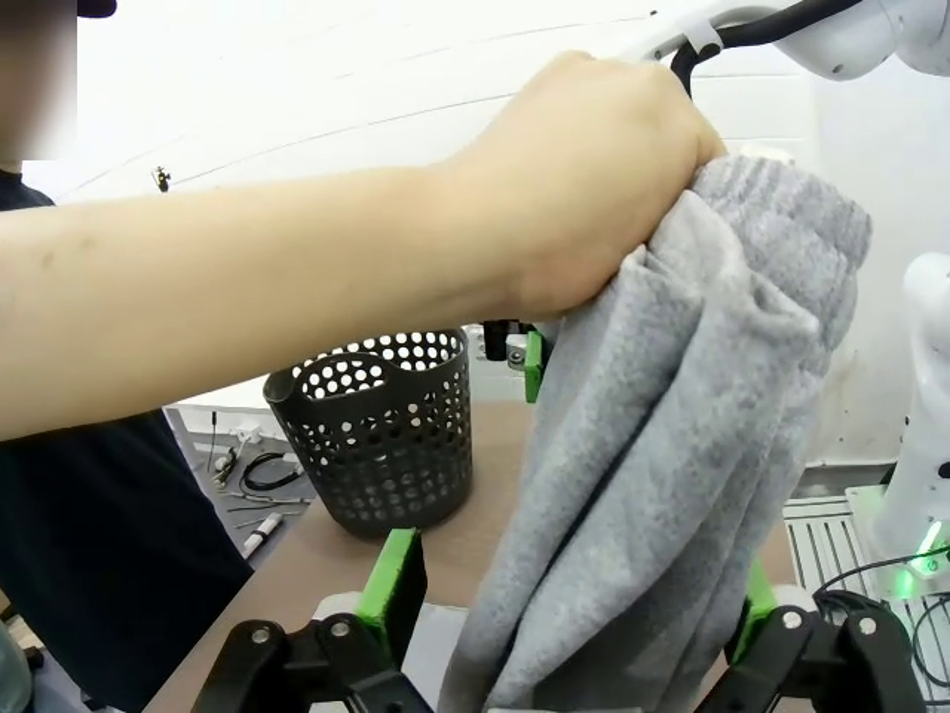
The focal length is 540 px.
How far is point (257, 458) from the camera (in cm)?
242.0
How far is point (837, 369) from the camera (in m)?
1.559
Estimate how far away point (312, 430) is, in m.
0.512
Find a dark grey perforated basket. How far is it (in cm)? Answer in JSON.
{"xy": [374, 415], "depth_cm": 50.5}
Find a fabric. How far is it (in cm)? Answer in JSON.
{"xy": [120, 560], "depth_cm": 45.0}
